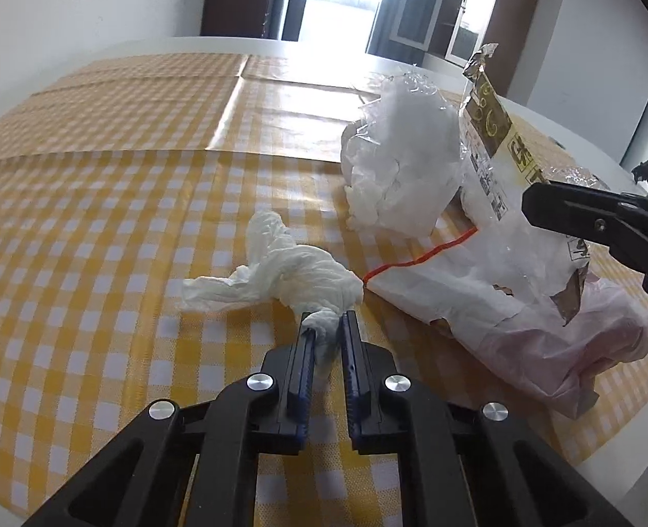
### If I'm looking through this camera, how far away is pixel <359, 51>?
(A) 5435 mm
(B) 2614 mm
B

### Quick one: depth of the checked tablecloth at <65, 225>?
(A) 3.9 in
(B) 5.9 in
B

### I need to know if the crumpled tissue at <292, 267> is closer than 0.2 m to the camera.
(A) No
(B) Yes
B

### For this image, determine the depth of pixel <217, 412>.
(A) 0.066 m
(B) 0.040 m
A

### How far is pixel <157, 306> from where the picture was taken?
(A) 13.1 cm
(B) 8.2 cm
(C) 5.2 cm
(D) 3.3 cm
A

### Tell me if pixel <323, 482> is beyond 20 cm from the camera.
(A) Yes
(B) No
B

